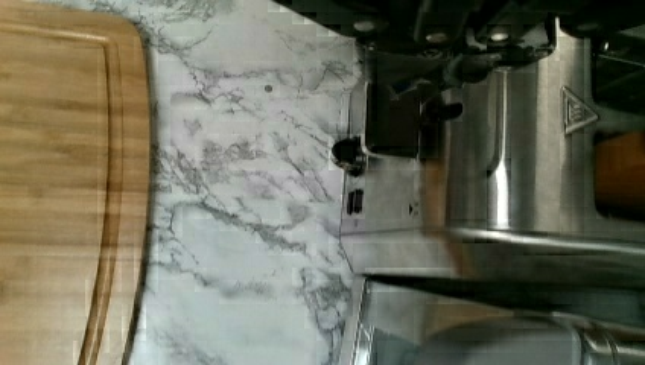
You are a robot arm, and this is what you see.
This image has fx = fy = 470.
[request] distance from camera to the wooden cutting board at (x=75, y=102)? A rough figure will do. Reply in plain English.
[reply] It's roughly 311 millimetres from the lens.
